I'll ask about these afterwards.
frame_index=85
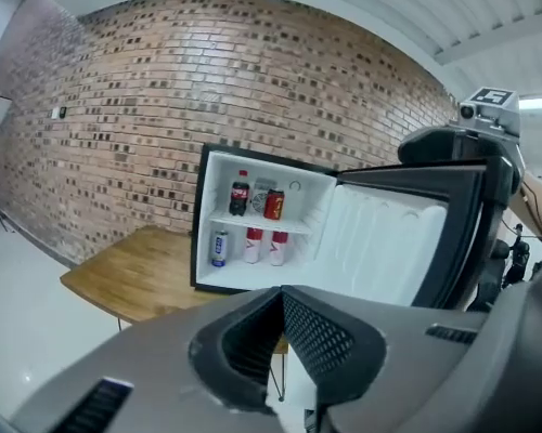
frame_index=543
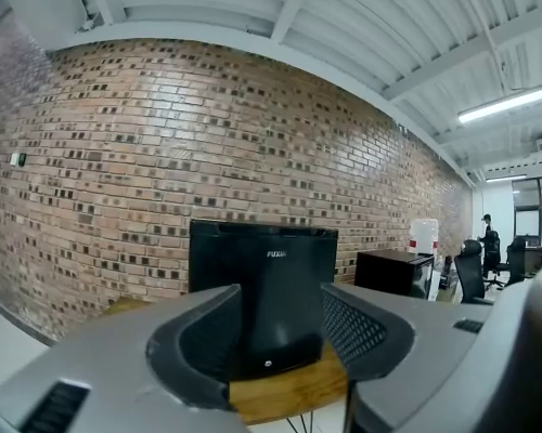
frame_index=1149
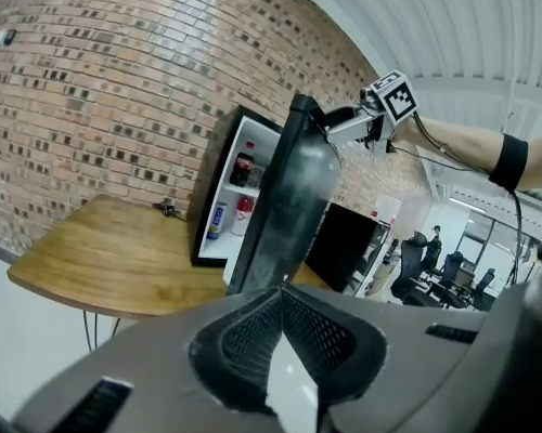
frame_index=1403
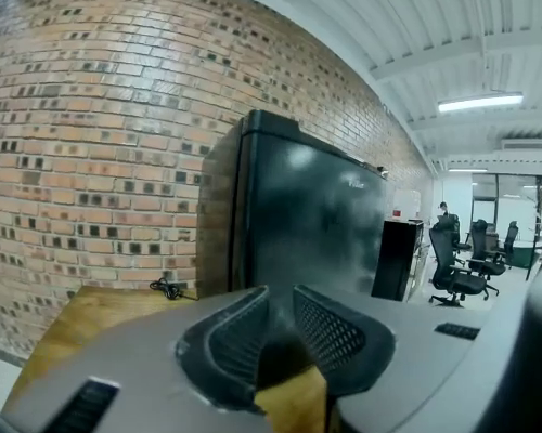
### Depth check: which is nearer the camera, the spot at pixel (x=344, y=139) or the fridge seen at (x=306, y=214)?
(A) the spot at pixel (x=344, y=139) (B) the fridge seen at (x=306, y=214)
B

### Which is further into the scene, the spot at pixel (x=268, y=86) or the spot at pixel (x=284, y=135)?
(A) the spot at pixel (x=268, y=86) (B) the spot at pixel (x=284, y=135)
A

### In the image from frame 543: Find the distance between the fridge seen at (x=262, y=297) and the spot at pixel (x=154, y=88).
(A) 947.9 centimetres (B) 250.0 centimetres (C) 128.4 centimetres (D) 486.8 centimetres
C

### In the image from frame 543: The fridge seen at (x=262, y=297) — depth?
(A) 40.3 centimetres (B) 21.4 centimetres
A

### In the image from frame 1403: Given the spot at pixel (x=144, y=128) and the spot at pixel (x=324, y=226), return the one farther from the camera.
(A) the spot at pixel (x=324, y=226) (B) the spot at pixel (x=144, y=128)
B

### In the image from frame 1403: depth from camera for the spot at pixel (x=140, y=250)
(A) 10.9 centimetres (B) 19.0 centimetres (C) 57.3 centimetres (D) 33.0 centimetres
C

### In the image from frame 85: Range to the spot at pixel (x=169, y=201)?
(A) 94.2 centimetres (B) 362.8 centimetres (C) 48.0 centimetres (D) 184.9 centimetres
A

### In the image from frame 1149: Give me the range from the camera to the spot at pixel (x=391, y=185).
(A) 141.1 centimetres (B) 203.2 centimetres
B

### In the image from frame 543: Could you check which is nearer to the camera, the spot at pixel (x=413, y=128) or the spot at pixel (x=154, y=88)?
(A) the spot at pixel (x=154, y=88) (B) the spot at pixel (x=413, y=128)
A

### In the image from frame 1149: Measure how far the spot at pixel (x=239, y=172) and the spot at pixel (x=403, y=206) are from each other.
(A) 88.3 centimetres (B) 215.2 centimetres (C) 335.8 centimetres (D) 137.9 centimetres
C

